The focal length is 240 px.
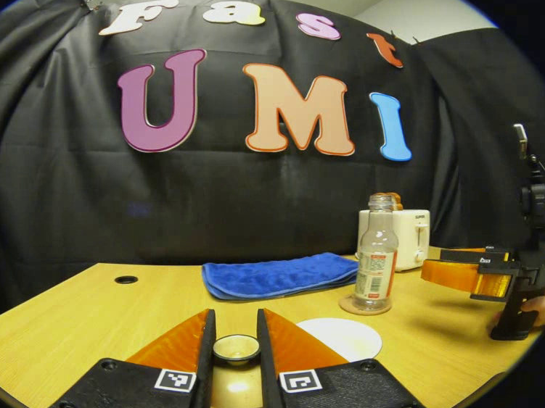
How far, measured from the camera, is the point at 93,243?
0.507 m

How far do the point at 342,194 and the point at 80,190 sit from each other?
77.8 centimetres

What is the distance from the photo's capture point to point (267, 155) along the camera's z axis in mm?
635

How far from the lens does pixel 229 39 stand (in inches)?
23.69

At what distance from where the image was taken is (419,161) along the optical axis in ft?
2.544

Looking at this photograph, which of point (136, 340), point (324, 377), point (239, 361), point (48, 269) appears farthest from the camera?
point (48, 269)

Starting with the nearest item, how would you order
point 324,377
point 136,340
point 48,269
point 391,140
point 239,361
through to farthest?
point 324,377, point 239,361, point 136,340, point 48,269, point 391,140

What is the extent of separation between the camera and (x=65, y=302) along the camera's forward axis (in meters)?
0.246

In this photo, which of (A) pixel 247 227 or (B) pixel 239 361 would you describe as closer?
(B) pixel 239 361

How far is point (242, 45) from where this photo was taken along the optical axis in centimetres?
61.2

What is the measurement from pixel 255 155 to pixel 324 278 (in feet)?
1.320

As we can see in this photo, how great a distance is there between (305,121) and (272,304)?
561 mm

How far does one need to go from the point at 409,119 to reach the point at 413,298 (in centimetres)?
78.0

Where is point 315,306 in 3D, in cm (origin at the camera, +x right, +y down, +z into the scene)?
(7.8, 19.3, 35.1)

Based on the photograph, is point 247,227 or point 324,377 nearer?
point 324,377

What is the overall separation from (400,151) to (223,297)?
78.8 cm

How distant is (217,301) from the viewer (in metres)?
0.372

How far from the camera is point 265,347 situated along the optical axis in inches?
3.70

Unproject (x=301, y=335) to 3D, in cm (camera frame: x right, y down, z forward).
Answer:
(1.9, 8.1, 10.8)

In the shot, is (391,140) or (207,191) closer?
(207,191)

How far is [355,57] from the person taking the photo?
728 millimetres

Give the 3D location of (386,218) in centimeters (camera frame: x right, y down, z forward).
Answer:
(17.4, 2.3, 32.3)

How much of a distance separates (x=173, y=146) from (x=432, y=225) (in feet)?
3.304
